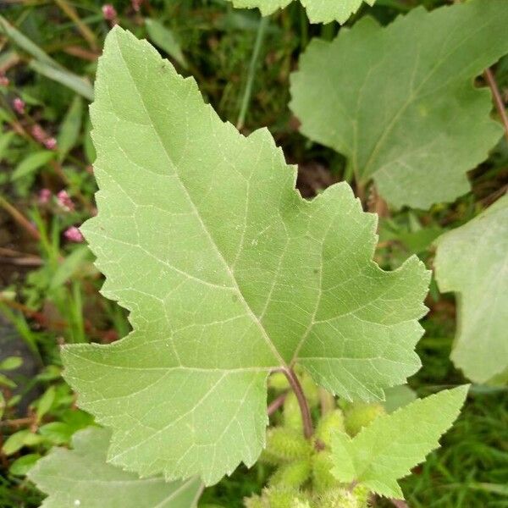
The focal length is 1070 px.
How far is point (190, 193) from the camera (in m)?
0.34
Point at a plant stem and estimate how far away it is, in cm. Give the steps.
Location: (251, 71)
Opposite edges: (239, 129), (265, 16)
Apparent size = √((265 − 239)² + (129 − 16)²) = 116 px
Real size ≈ 5.2 cm
Distance = focal length × real size / apparent size = 1070 × 5.2 / 116 = 48.0 cm
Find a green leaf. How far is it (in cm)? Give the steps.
Location: (222, 278)
Opposite edges: (117, 27), (262, 444)
Apparent size = √((262 − 117)² + (444 − 27)²) = 441 px
Real size ≈ 14.2 cm
Distance = focal length × real size / apparent size = 1070 × 14.2 / 441 = 34.5 cm
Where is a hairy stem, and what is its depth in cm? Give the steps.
Location: (300, 401)
Opposite edges: (289, 368), (311, 435)
Apparent size = √((311 − 289)² + (435 − 368)²) = 71 px
Real size ≈ 2.5 cm
Distance = focal length × real size / apparent size = 1070 × 2.5 / 71 = 37.7 cm
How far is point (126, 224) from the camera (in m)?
0.34
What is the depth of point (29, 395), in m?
0.47
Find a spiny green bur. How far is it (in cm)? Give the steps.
Location: (361, 416)
Opposite edges: (345, 426), (380, 404)
Apparent size = √((380 − 345)² + (426 − 404)²) = 41 px
Real size ≈ 1.5 cm
Distance = focal length × real size / apparent size = 1070 × 1.5 / 41 = 39.1 cm
